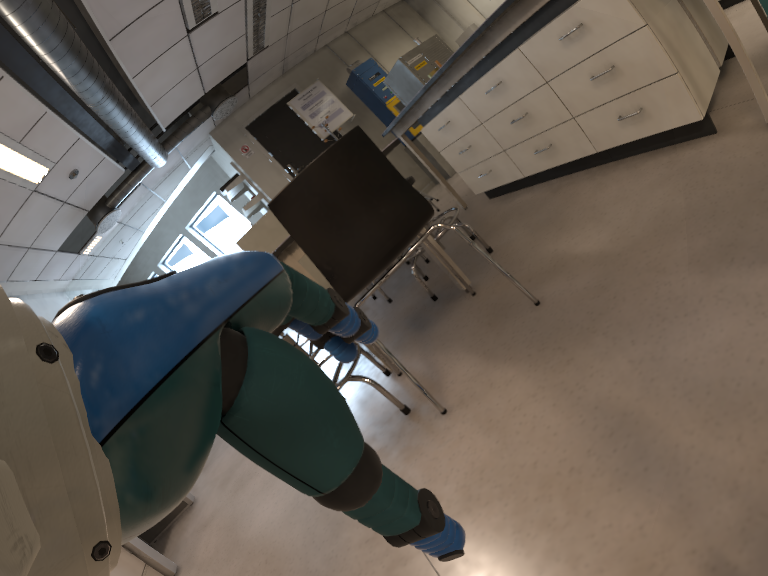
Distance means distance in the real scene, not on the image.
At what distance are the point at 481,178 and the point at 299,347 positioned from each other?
1.61 metres

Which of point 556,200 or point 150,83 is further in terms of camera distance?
point 150,83

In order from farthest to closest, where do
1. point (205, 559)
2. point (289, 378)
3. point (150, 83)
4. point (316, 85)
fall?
point (316, 85), point (150, 83), point (205, 559), point (289, 378)

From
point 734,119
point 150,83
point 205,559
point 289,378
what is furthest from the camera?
point 150,83

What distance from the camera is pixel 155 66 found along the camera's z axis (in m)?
2.46

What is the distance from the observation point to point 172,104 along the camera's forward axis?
3.21 meters

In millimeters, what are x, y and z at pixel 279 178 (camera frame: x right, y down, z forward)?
(-1382, -1448, 4859)

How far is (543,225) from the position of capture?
67.54 inches

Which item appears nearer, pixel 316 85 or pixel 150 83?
pixel 150 83

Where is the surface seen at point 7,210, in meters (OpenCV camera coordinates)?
(-3.027, -0.623, 2.018)

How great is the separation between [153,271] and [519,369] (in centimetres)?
793.2

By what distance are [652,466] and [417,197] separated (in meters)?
0.99

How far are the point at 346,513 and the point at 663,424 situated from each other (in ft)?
2.51

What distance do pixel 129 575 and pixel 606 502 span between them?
212.2cm

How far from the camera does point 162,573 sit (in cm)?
148.1

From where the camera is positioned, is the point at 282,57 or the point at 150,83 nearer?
the point at 150,83

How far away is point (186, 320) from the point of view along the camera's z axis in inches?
2.77

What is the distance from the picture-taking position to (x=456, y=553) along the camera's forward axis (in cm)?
11.4

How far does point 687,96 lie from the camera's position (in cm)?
98.8

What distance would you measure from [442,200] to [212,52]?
9.410 ft

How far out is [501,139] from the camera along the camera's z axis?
6.693ft

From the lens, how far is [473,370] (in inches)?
49.98

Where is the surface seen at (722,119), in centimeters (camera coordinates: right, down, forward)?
(139.2, -69.3, 105.1)
